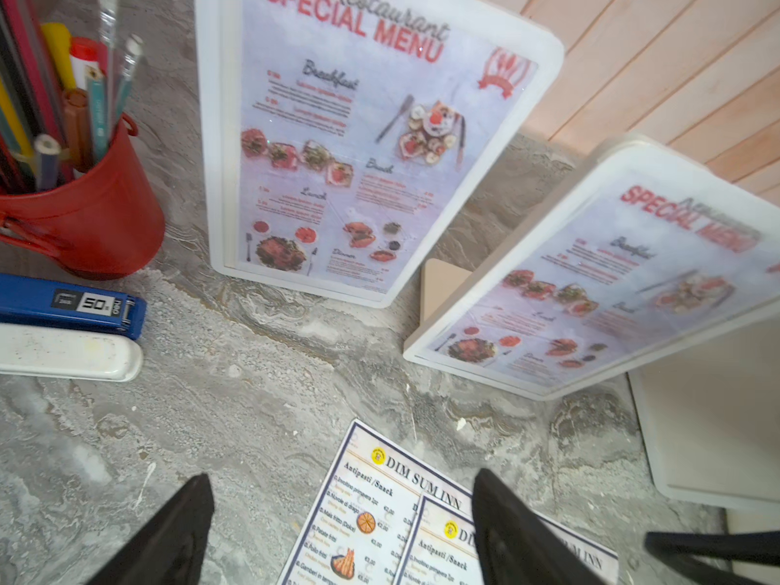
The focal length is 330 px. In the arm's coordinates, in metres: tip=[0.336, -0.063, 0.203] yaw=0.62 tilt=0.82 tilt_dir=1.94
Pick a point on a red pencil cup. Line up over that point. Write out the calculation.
Red pencil cup: at (84, 218)
Spot straight below the gripper: (281, 440)
Gap right in the image ≈ -0.132 m
Gap up in the image ≈ 0.123 m
Image right, in the arm's axes = (cos(yaw), sin(yaw)) = (cos(0.62), sin(0.62)) = (0.814, 0.581)
Image up, in the arm's axes = (-sin(yaw), cos(yaw)) = (-0.581, 0.814)
Move = gap right × image right + gap up × image up = -0.132 × (0.814, 0.581) + 0.123 × (-0.581, 0.814) = (-0.179, 0.023) m
Goal = tip + move = (0.336, -0.063) + (-0.179, 0.023) = (0.157, -0.040) m
Distance to move = √((-0.179)² + 0.023²) = 0.180 m
Already lined up (within 0.02 m)? 0.180 ≥ 0.02, so no
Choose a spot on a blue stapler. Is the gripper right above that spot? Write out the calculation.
Blue stapler: at (33, 307)
Spot straight below the gripper: (281, 440)
Gap right in the image ≈ -0.170 m
Gap up in the image ≈ 0.081 m
Image right, in the arm's axes = (cos(yaw), sin(yaw)) = (cos(0.62), sin(0.62)) = (0.814, 0.581)
Image up, in the arm's axes = (-sin(yaw), cos(yaw)) = (-0.581, 0.814)
Move = gap right × image right + gap up × image up = -0.170 × (0.814, 0.581) + 0.081 × (-0.581, 0.814) = (-0.185, -0.033) m
Goal = tip + move = (0.336, -0.063) + (-0.185, -0.033) = (0.151, -0.096) m
Distance to move = √((-0.185)² + (-0.033)²) = 0.188 m
Lined up (within 0.02 m)? 0.188 ≥ 0.02, so no
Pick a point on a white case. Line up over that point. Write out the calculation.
White case: at (38, 352)
Spot straight below the gripper: (281, 440)
Gap right in the image ≈ -0.163 m
Gap up in the image ≈ 0.054 m
Image right, in the arm's axes = (cos(yaw), sin(yaw)) = (cos(0.62), sin(0.62)) = (0.814, 0.581)
Image up, in the arm's axes = (-sin(yaw), cos(yaw)) = (-0.581, 0.814)
Move = gap right × image right + gap up × image up = -0.163 × (0.814, 0.581) + 0.054 × (-0.581, 0.814) = (-0.164, -0.051) m
Goal = tip + move = (0.336, -0.063) + (-0.164, -0.051) = (0.172, -0.114) m
Distance to move = √((-0.164)² + (-0.051)²) = 0.172 m
Already lined up (within 0.02 m)? 0.172 ≥ 0.02, so no
